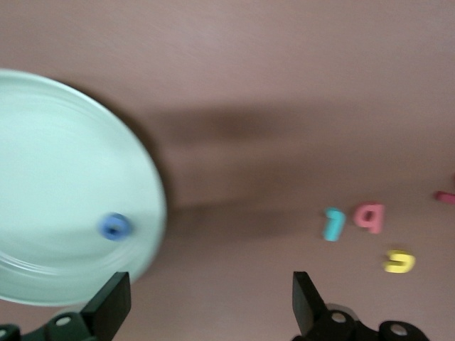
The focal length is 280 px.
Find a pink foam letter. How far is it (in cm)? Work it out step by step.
Position in the image: (368, 216)
Edges: (367, 227), (370, 202)
Size in the image = √((370 - 367)² + (227 - 202)²) = 25 px
Actual size ≈ 2.5 cm
Distance = focal length × actual size / size in the image = 280 × 2.5 / 25 = 28.0 cm
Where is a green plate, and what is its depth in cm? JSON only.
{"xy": [76, 168], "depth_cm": 22.3}
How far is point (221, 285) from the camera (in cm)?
28.2
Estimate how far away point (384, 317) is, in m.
0.314
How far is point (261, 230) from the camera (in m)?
0.264
